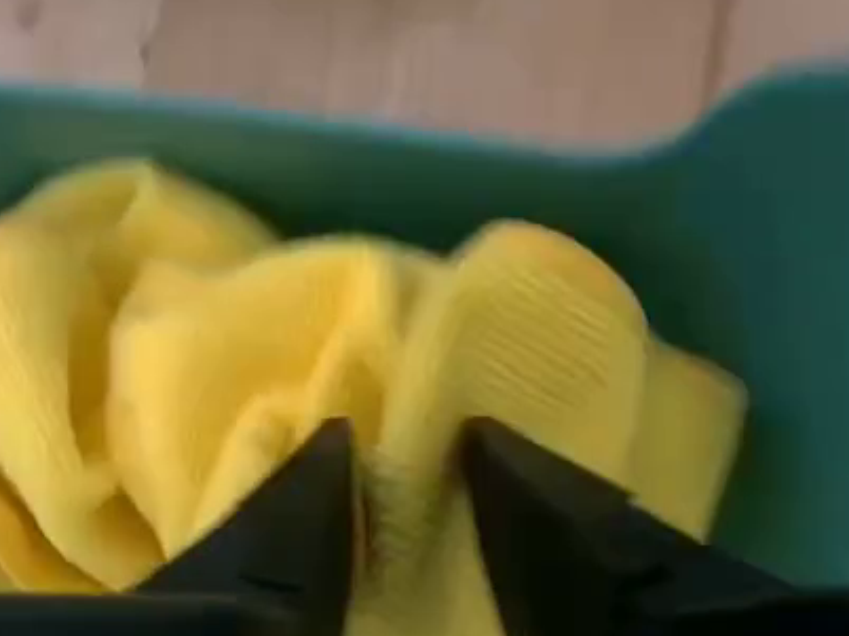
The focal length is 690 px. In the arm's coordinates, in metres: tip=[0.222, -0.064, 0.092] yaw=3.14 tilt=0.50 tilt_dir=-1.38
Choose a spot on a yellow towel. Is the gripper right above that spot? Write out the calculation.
Yellow towel: at (294, 377)
Going straight down, the gripper lands at: (406, 459)
Offset right in the picture: about -0.020 m
Offset up in the picture: about 0.014 m
Picture right, in the arm's axes = (cos(yaw), sin(yaw)) = (cos(3.14), sin(3.14)) = (-1.000, 0.002)
Picture up, in the arm's axes = (-sin(yaw), cos(yaw)) = (-0.002, -1.000)
Move = offset right * picture right + offset up * picture up = -0.020 * (-1.000, 0.002) + 0.014 * (-0.002, -1.000) = (0.020, -0.014) m
Goal = tip + move = (0.222, -0.064) + (0.020, -0.014) = (0.242, -0.078) m
Length of the move = sqrt(0.020^2 + (-0.014)^2) = 0.024 m
Lined up (within 0.02 m)? 0.024 >= 0.02, so no
